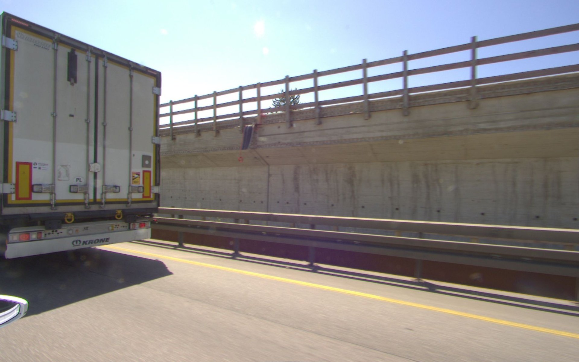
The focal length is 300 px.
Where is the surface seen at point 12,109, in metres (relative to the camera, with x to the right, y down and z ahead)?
(-3.90, -1.04, 4.16)

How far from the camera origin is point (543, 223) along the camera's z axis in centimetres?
768

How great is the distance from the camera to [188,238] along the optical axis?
8847mm

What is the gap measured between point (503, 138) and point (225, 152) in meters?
9.16

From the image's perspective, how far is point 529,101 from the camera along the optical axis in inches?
274

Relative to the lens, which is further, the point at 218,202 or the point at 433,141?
the point at 218,202

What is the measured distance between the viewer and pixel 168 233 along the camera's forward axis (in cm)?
932

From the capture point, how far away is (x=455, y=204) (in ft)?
28.6

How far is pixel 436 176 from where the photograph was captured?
892cm

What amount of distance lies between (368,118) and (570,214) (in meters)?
5.52

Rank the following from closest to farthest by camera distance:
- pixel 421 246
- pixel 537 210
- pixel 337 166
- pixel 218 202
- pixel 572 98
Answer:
pixel 572 98 → pixel 537 210 → pixel 421 246 → pixel 337 166 → pixel 218 202

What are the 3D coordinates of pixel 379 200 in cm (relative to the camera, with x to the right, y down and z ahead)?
(297, 45, 982)

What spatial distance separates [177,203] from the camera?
14947 mm

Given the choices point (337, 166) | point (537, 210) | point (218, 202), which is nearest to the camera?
point (537, 210)

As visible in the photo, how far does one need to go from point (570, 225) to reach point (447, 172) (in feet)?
9.90

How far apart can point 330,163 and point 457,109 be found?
169 inches

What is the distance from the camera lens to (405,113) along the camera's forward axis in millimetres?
8163

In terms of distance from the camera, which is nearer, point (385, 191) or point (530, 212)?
point (530, 212)

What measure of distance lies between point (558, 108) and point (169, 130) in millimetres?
8678

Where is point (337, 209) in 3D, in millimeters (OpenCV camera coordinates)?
(1697, 779, 10573)

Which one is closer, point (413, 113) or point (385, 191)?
point (413, 113)

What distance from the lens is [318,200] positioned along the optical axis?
1097 centimetres

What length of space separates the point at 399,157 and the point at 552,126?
11.7ft
